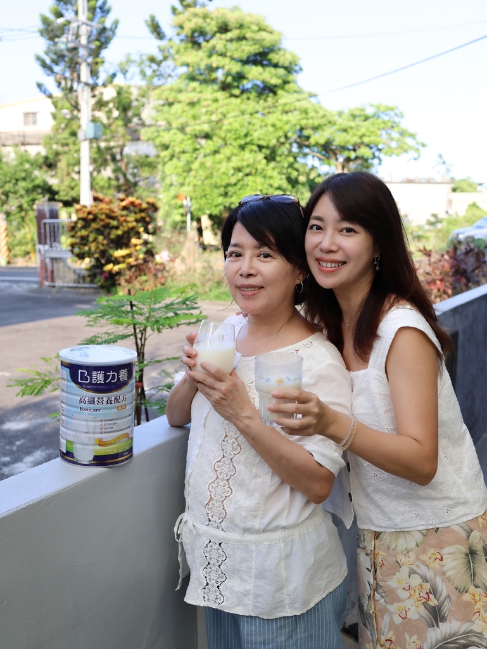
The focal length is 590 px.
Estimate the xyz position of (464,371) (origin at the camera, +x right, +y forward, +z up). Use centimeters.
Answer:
(170, 454, -36)

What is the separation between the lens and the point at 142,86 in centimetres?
2827

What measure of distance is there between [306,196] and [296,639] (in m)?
23.2

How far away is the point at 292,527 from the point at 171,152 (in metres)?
23.0

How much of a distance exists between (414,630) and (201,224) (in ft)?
77.5

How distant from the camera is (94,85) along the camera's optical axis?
92.3 feet

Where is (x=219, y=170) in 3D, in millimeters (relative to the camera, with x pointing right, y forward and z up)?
(-893, 21938, 5722)

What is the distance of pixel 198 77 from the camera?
23.1 metres

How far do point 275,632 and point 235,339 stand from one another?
82 cm

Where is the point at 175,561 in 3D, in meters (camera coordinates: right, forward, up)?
(-0.22, 1.91, -0.76)

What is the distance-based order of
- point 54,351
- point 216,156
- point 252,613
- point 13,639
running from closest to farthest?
point 13,639, point 252,613, point 54,351, point 216,156

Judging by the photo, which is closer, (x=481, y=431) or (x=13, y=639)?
(x=13, y=639)

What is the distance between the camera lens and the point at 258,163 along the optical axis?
21.8m

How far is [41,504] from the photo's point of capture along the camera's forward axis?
4.58 feet

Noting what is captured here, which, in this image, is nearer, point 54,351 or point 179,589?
point 179,589

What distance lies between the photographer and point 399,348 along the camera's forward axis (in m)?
1.61

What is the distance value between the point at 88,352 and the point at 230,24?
23208 millimetres

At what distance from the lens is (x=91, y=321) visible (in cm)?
330

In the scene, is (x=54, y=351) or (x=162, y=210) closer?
(x=54, y=351)

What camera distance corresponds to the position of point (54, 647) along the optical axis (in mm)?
1465

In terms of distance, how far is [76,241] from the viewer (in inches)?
590

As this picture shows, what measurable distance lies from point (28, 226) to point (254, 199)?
28.6 meters

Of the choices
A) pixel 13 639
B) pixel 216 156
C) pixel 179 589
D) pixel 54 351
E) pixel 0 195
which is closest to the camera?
pixel 13 639
